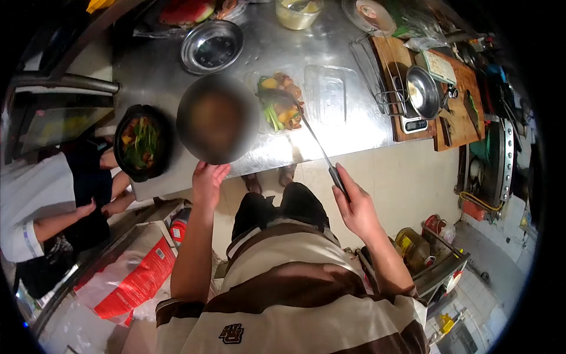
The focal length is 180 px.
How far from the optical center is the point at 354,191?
297 mm

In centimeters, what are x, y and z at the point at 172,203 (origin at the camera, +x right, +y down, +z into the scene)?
(-70.7, 13.4, 123.0)

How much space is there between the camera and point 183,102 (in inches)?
15.24

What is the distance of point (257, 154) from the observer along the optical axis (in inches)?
17.86

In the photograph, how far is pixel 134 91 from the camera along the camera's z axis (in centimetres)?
39.4

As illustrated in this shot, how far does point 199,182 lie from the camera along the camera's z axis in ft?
1.301

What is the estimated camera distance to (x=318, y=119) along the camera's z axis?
0.429 m

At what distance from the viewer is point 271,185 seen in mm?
1324

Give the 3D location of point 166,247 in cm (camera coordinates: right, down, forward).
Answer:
(-56.6, 35.0, 86.4)

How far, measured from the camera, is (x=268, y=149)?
45.3 centimetres

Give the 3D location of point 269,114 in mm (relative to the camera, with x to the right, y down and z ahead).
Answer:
(5, -162, 391)

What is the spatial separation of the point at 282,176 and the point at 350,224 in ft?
3.186

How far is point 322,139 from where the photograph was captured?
449 millimetres

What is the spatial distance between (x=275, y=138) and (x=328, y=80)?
216 mm

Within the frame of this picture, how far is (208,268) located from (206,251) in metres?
0.042

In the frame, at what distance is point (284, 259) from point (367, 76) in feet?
1.711
